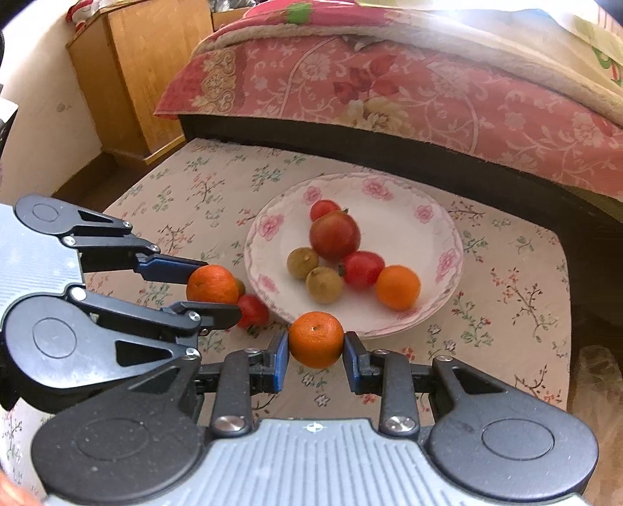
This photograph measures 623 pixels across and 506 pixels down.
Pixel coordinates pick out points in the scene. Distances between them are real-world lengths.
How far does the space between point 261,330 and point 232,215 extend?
150 millimetres

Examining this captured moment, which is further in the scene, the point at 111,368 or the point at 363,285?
the point at 363,285

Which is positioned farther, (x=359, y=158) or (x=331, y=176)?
(x=359, y=158)

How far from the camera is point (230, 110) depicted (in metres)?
0.379

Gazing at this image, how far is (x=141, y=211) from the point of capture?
34.0 cm

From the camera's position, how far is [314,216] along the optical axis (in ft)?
0.886

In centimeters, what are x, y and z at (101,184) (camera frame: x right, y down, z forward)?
(-90.6, -36.8, 95.7)

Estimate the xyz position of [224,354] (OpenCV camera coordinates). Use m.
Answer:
(-0.070, 0.066, 0.216)

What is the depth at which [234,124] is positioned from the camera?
0.403 meters

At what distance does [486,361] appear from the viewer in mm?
188

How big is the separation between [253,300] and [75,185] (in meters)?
1.185

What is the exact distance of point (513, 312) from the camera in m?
0.207

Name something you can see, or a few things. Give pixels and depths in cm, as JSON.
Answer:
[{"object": "plate", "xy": [448, 241], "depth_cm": 22.9}, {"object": "tomato", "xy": [254, 311], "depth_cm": 21.5}, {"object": "wooden cabinet", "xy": [139, 78], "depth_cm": 57.2}]

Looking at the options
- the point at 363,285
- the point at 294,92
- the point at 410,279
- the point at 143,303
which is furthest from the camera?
the point at 294,92

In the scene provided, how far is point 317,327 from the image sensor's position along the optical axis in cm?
13.6

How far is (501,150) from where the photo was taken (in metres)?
0.242

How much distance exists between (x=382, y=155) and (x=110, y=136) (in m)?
1.021

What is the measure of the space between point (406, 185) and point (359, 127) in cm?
10.3
